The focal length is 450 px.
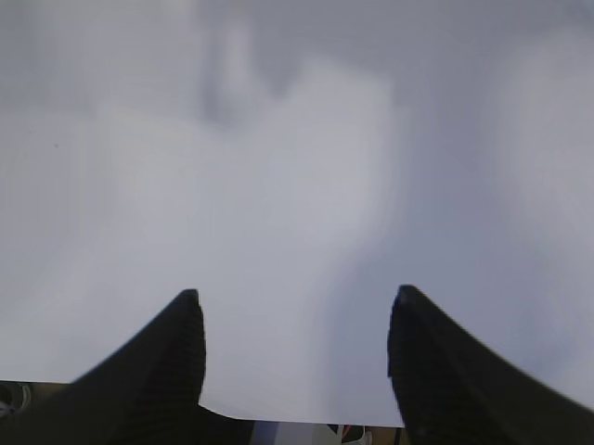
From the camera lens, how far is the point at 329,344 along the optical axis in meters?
0.28

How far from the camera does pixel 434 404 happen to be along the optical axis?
0.09 m

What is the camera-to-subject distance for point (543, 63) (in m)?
0.20

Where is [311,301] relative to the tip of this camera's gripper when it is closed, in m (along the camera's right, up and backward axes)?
(0.008, -0.031, -0.147)

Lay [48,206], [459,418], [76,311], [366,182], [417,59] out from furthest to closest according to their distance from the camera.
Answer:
[76,311]
[48,206]
[366,182]
[417,59]
[459,418]

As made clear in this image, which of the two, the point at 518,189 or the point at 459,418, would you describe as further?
the point at 518,189

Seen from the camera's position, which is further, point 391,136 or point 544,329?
point 544,329

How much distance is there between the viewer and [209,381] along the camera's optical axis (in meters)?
0.30

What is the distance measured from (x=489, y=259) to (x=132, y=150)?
7.88 inches

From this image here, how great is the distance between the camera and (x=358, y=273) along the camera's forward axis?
0.26 metres

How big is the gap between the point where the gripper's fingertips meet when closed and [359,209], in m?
0.13

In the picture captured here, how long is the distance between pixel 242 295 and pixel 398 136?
0.427ft

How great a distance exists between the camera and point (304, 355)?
28.3 centimetres

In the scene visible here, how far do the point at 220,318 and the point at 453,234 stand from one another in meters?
0.15

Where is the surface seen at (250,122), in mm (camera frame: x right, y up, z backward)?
(-25, 42, -233)

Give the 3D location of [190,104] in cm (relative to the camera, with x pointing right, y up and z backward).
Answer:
(-5.6, 5.2, -23.4)

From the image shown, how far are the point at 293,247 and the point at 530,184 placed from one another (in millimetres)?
125

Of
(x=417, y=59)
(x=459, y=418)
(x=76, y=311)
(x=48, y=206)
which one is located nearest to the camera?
(x=459, y=418)

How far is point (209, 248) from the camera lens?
0.868ft

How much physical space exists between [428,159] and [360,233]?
53 millimetres

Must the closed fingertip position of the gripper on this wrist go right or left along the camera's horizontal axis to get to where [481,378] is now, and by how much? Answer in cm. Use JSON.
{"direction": "right", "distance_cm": 3.2}

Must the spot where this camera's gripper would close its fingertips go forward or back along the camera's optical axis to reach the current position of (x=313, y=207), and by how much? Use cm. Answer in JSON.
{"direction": "forward", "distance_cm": 12.4}

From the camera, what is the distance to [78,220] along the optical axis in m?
0.27

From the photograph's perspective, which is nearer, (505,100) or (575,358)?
(505,100)

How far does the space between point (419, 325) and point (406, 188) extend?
14.6 centimetres

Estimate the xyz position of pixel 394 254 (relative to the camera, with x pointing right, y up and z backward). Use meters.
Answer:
(0.052, -0.027, -0.249)

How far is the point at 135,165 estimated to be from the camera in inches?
9.90
